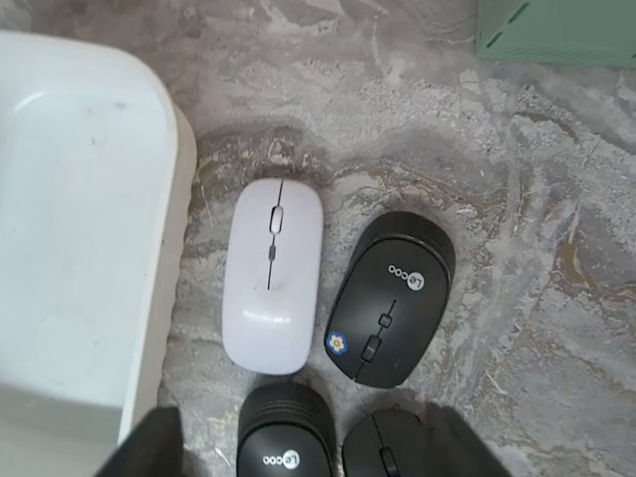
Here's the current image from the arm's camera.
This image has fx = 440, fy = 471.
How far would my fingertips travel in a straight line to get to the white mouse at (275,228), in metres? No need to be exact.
0.17 metres
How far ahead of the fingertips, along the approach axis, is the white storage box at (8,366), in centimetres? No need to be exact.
15 centimetres
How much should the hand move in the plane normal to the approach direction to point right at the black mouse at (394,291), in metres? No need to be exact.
right: 0.05 metres and down: 0.08 metres
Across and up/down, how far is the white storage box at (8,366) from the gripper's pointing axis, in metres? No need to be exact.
left: 0.20 metres and down: 0.15 metres
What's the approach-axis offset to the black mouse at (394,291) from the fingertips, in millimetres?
134 millimetres
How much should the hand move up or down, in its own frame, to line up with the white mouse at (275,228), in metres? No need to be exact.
down: 0.06 metres
